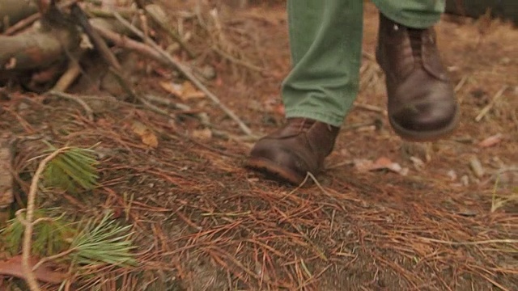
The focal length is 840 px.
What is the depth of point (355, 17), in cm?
143.1
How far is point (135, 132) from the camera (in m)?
1.536
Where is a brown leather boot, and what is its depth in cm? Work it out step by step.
Pixel: (416, 83)
Edges: (384, 15), (434, 138)
Apparent size = sqrt((434 - 384)**2 + (138 - 15)**2) = 133 px
Real size ~ 21.9 cm
Depth = focal length * real size / apparent size = 840 * 21.9 / 133 = 138.3 cm
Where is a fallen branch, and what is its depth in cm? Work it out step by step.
Pixel: (186, 73)
Edges: (115, 12), (251, 132)
Apparent size = sqrt((251 - 115)**2 + (132 - 12)**2) = 181 px
Real size ~ 43.3 cm
Depth = focal length * real size / apparent size = 840 * 43.3 / 181 = 201.0 cm
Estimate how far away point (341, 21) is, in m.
1.422
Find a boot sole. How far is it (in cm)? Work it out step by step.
Pixel: (428, 133)
Edges: (396, 133), (457, 126)
Apparent size = sqrt((457 - 396)**2 + (133 - 126)**2) = 61 px
Real size ~ 10.1 cm
Depth = focal length * real size / apparent size = 840 * 10.1 / 61 = 139.1 cm
